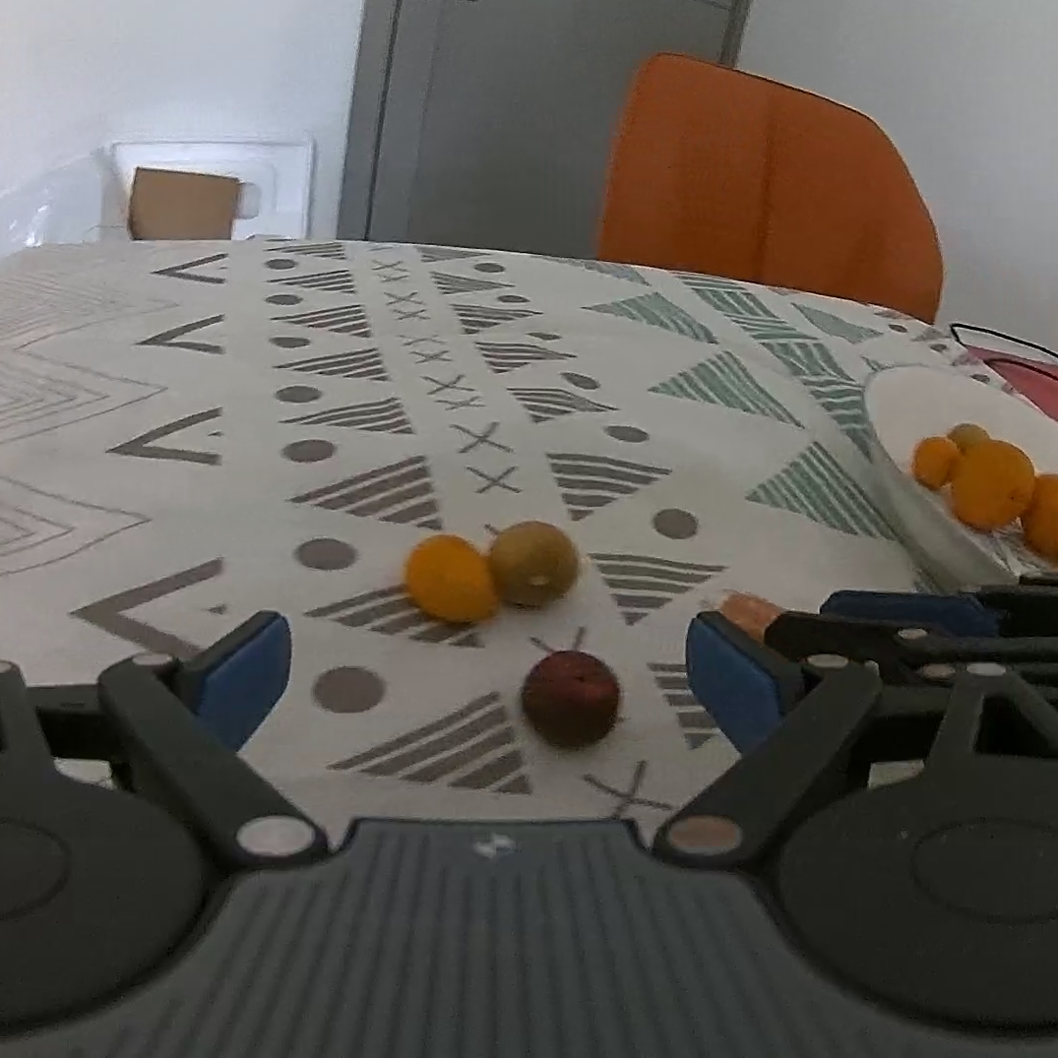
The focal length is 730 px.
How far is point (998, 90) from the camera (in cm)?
84.3
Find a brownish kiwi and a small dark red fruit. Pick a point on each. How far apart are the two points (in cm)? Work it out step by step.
Brownish kiwi: pixel (534, 561), depth ≈ 20.7 cm
Small dark red fruit: pixel (571, 696), depth ≈ 17.2 cm
Difference across the image ≈ 3.0 cm
Depth difference = 20.7 - 17.2 = 3.5 cm
Straight-line distance = √(difference across the image² + depth difference²) = √(3.0² + 3.5²) = 4.6 cm
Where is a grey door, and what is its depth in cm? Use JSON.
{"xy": [556, 18], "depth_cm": 140.8}
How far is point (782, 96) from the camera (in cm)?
74.3
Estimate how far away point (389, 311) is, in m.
0.362
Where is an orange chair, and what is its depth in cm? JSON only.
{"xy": [770, 185], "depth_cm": 75.6}
